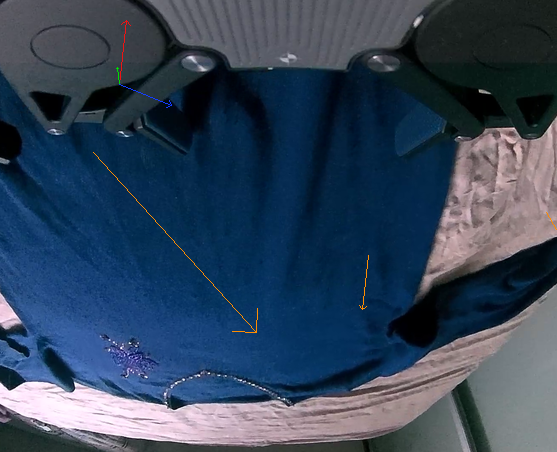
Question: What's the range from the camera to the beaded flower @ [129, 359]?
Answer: 0.323m.

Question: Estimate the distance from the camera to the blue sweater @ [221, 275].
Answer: 0.226m.

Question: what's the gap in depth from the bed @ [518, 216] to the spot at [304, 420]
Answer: 0.307m.

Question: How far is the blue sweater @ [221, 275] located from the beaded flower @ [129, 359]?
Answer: 0.206m.

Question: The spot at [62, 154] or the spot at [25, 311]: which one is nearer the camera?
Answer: The spot at [62, 154].

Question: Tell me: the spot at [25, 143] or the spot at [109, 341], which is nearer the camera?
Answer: The spot at [25, 143].

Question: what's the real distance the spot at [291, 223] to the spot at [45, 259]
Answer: 0.202m.

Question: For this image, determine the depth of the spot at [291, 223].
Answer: 0.198m.

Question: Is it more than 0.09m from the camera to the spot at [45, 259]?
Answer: Yes.

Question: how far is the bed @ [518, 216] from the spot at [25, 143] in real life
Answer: 0.359m.

